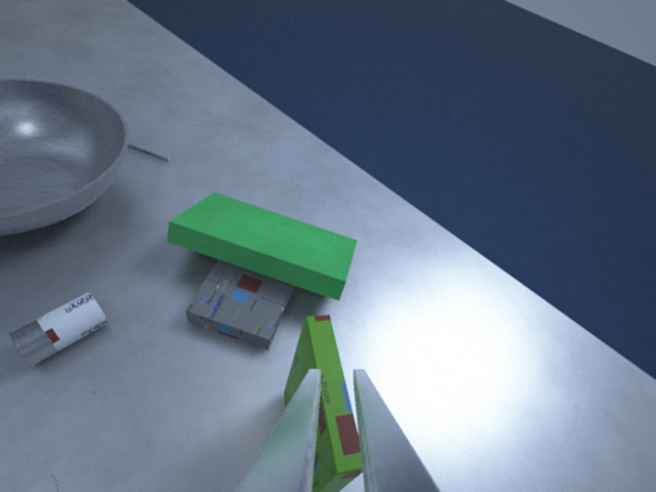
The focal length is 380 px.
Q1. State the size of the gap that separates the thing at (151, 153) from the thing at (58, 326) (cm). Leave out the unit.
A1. 18.1

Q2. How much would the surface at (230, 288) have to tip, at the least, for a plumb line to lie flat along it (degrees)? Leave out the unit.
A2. 90

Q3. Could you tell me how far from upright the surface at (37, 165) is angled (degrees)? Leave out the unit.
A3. 90

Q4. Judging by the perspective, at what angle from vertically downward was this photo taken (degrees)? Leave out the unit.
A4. 42

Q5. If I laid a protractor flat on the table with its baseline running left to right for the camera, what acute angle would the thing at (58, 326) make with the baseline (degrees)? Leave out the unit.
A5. 46

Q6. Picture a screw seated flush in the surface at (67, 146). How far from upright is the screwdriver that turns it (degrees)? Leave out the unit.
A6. 33

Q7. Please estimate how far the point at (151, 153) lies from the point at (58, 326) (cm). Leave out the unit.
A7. 22.1

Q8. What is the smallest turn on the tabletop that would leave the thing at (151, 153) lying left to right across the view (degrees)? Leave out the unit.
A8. 19

